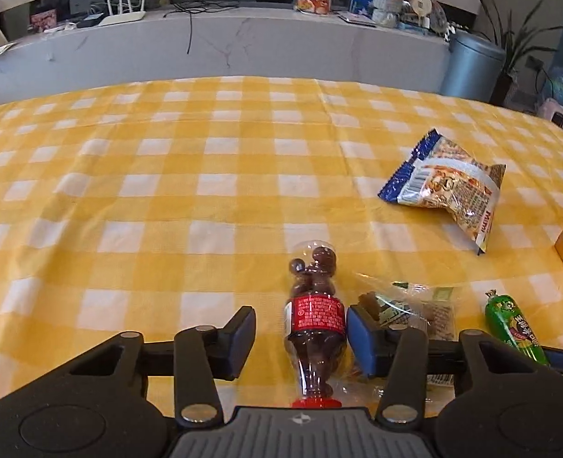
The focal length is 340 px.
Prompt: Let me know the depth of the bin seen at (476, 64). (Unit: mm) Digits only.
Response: 1187

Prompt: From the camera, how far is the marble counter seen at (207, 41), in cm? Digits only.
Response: 121.5

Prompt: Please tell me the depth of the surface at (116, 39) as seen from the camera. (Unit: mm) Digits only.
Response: 1129

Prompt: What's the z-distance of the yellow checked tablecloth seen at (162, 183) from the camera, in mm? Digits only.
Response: 253

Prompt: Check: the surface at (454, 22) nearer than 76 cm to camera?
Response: No

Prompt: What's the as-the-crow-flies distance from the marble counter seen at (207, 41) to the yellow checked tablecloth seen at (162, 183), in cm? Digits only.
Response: 122.1

